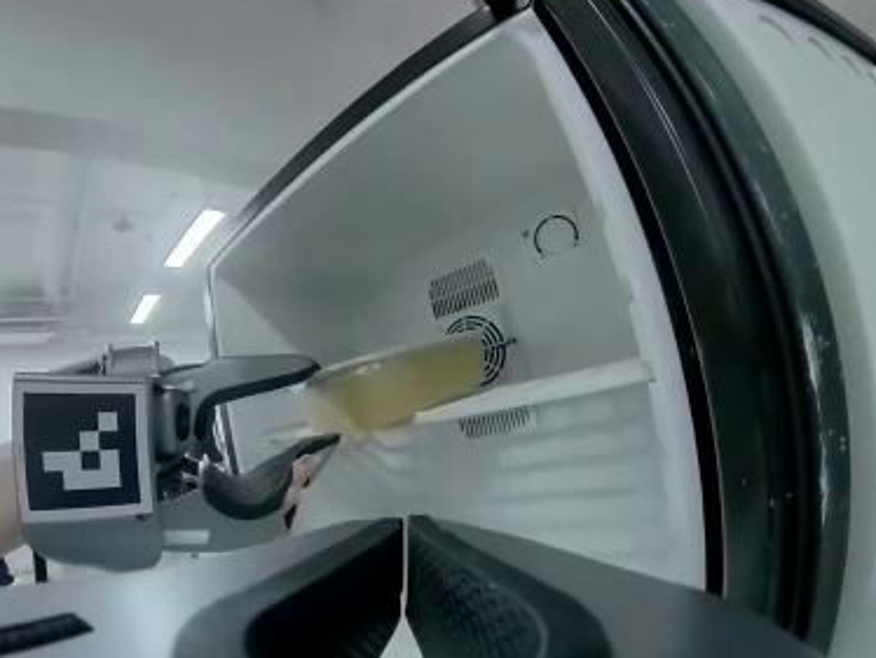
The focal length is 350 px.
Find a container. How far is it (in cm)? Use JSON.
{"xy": [401, 380], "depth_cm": 24.0}
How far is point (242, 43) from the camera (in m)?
1.41
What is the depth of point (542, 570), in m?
0.07
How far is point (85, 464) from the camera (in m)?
0.10
